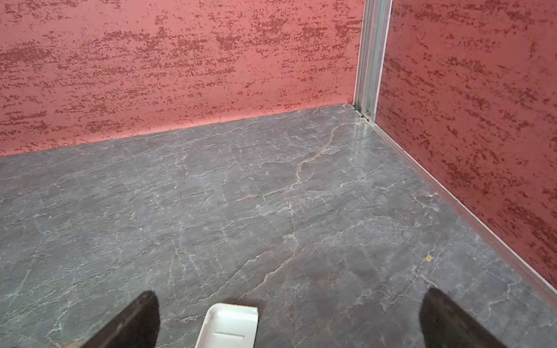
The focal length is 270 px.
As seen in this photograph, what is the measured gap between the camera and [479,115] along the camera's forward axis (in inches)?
11.94

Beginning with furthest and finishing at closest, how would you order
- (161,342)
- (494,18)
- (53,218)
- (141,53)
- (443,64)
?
(141,53)
(443,64)
(53,218)
(494,18)
(161,342)

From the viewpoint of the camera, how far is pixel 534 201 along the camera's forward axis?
0.266 m

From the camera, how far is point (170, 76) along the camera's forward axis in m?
0.422

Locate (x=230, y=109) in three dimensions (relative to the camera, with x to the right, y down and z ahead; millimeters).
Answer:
(-86, -110, 480)

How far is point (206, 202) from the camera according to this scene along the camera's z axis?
0.311 metres

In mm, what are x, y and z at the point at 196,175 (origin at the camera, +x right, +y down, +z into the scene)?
(-104, 1, 349)

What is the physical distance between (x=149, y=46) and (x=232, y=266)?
12.87 inches

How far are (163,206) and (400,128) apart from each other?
384 mm

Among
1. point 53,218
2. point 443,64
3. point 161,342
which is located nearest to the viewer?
point 161,342

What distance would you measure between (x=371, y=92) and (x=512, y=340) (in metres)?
0.394

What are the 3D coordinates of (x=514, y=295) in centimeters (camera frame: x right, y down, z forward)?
(18.6, 8.9, 21.4)

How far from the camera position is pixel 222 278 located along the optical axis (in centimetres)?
24.1

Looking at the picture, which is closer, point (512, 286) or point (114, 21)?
point (512, 286)

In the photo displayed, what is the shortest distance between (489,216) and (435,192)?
0.268ft

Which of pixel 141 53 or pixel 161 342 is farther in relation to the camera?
pixel 141 53

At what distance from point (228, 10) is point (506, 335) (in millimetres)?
453

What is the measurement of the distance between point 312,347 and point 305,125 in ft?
0.979

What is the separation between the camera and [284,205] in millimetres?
302

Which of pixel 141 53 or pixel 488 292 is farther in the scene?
pixel 141 53

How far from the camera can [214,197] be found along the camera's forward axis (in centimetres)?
31.7

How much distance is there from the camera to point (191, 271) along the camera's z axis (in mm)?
248

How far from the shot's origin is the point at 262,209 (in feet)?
0.982
